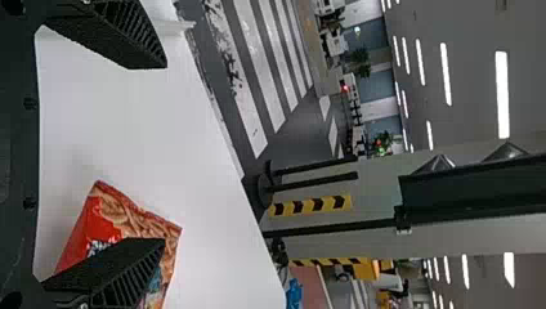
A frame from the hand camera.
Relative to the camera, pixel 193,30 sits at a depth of 2.06 m.
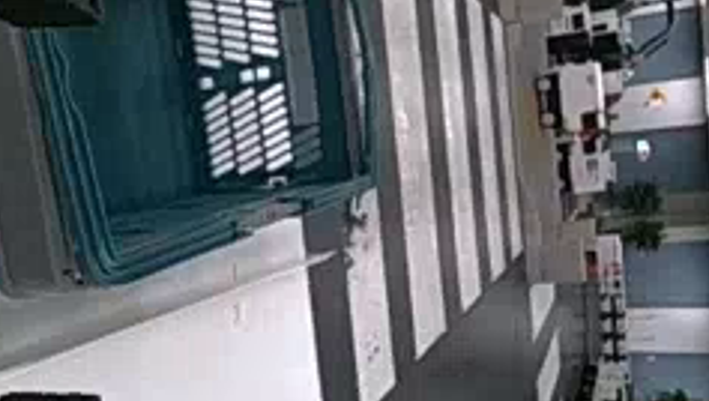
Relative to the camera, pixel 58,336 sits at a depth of 0.39 m.
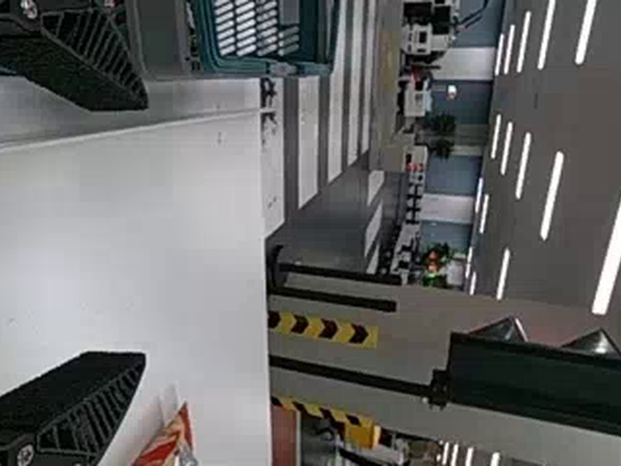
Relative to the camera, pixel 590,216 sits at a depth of 4.49 m.
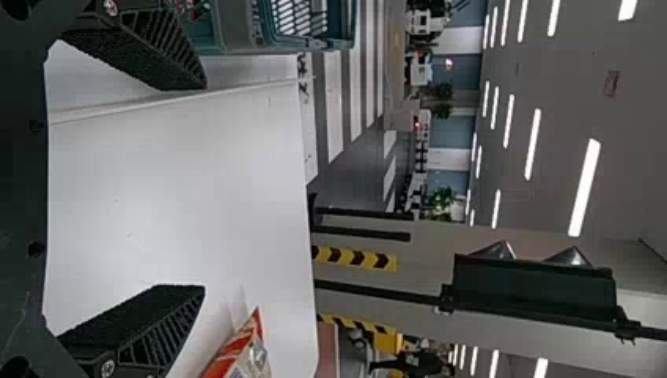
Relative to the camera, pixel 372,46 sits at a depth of 5.11 m.
